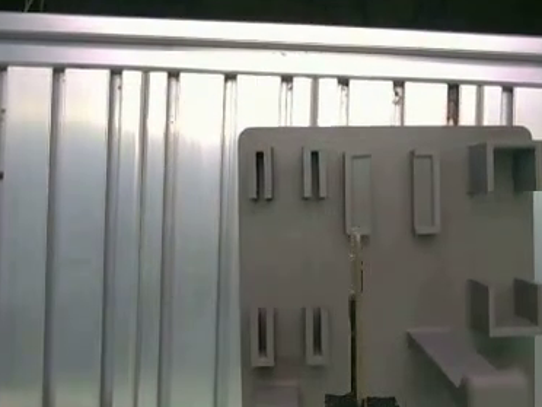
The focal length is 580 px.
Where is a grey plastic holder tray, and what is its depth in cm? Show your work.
Position in the image: (436, 199)
Endpoints: (241, 288), (538, 284)
Apparent size = sqrt((538 - 241)^2 + (288 - 284)^2) = 297 px
Actual size ≈ 19.9 cm
Distance from the camera = focal length * actual size / apparent size = 580 * 19.9 / 297 = 38.9 cm
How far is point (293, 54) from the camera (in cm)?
41.1
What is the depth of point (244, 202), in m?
0.40
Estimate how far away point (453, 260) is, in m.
0.41
